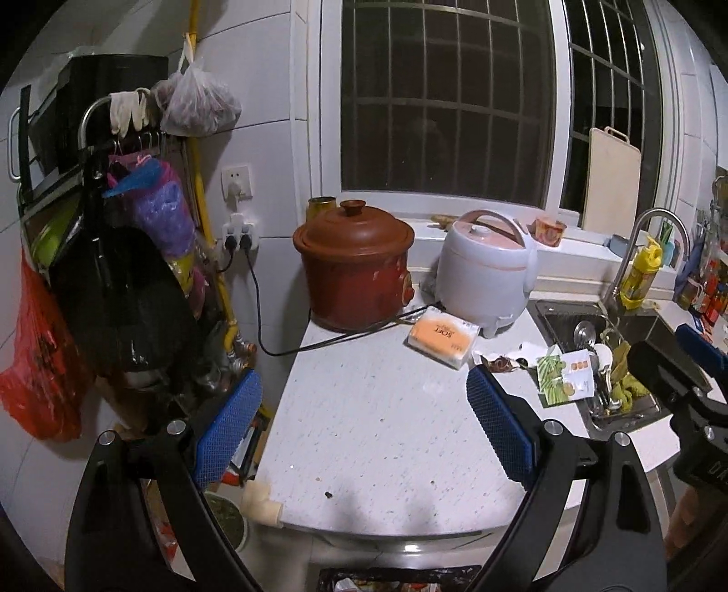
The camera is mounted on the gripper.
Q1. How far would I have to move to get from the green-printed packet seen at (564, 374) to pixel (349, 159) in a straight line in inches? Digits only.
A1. 28

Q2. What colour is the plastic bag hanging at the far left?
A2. Red

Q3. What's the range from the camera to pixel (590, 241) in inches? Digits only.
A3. 28

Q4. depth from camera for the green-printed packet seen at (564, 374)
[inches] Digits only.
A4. 16

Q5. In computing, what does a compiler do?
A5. Translates source code into lower-level code, such as machine code

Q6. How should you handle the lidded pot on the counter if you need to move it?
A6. Check that it's unplugged and cool, then lift it slowly with support on both sides so the lid doesn't slide off.

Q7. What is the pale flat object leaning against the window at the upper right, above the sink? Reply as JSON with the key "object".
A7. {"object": "cutting board"}

